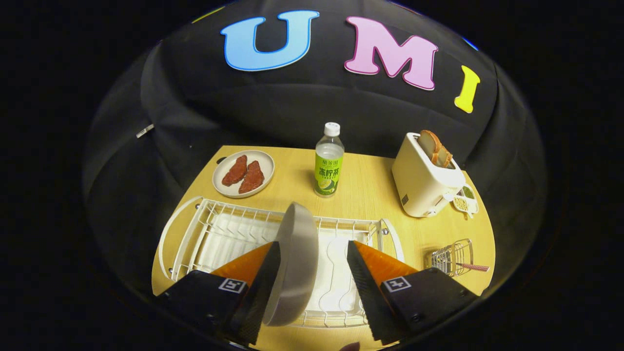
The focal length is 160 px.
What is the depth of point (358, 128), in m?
0.541
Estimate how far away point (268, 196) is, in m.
0.404
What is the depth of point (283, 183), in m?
0.437
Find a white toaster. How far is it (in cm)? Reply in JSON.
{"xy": [421, 180], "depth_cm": 30.4}
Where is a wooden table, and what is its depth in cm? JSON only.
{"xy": [370, 187], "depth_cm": 42.9}
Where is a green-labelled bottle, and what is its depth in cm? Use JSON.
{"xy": [329, 163], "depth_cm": 31.8}
